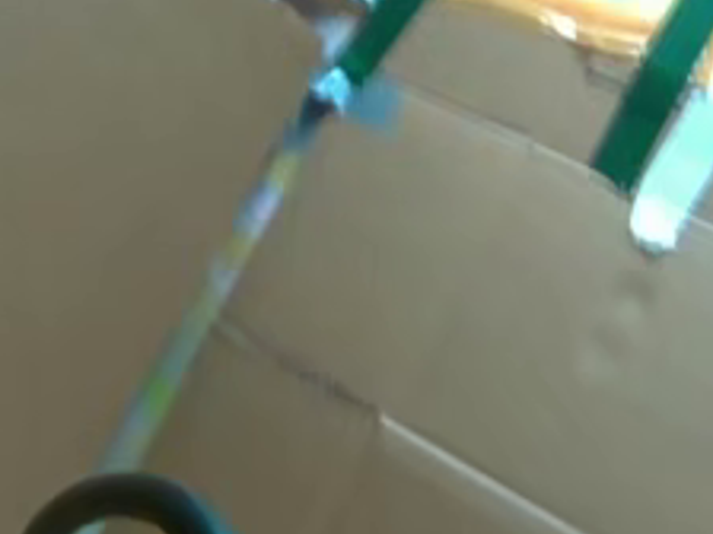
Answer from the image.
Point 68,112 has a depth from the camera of 78 centimetres.
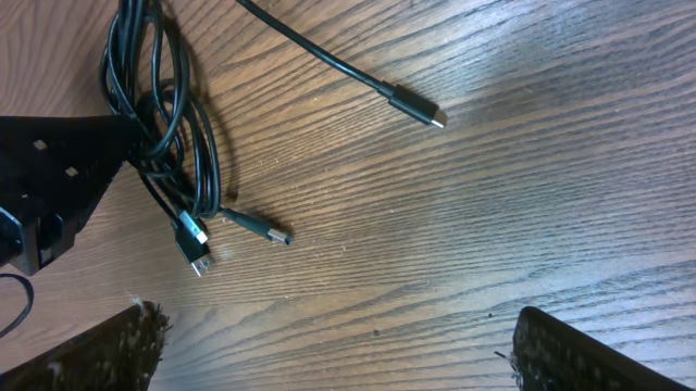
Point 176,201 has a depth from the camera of 26 centimetres.
